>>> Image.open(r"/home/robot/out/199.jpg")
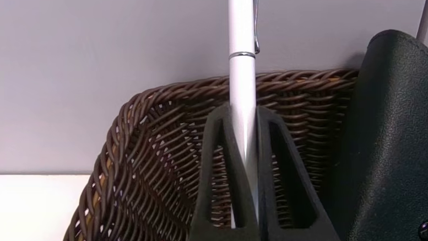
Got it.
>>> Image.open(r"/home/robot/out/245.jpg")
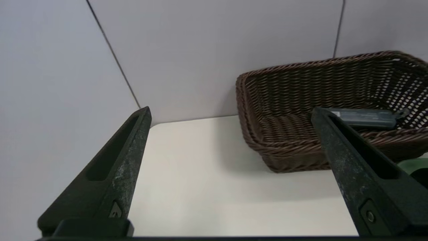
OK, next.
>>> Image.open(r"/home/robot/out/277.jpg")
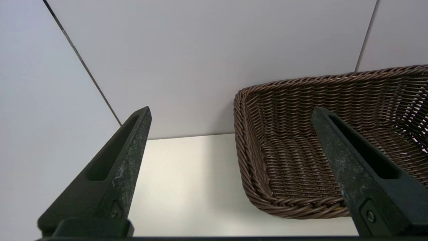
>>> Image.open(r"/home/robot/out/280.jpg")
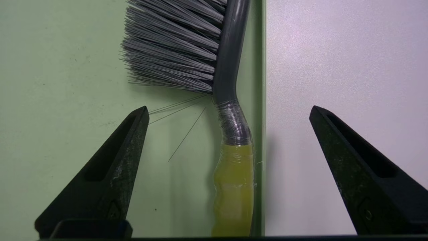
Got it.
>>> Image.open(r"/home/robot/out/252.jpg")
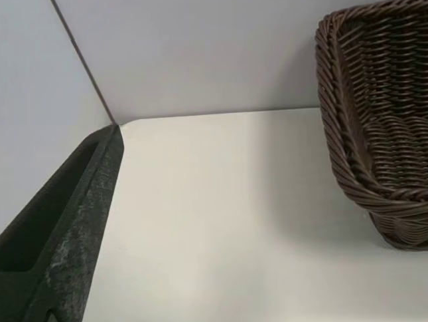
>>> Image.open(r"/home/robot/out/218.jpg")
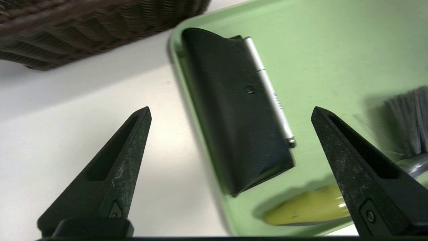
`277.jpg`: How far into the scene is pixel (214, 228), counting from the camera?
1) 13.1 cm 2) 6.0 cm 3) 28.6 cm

3

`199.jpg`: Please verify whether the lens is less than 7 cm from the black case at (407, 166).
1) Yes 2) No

2

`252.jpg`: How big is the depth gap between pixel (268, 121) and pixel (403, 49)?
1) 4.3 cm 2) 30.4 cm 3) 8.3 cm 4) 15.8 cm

3

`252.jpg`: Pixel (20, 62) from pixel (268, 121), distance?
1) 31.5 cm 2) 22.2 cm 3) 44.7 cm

2

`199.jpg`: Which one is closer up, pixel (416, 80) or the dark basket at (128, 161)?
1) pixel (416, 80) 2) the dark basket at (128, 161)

1

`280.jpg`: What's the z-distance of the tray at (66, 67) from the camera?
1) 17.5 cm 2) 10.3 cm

1

